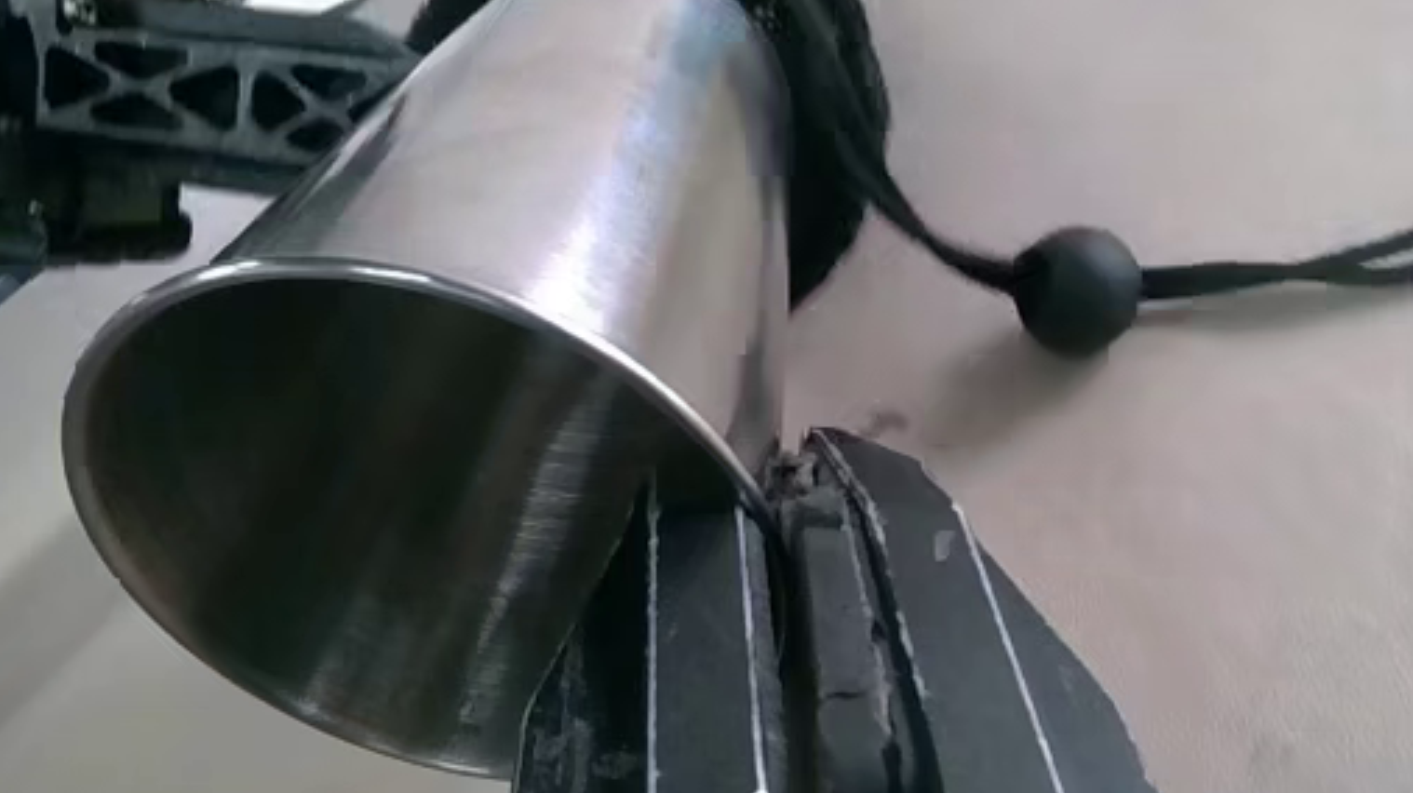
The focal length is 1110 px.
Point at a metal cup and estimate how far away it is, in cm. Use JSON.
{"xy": [498, 258], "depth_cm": 7.4}
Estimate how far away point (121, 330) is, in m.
0.080
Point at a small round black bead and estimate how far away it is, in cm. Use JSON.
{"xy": [1076, 286], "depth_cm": 14.2}
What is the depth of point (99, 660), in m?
0.247
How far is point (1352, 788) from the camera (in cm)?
9.6
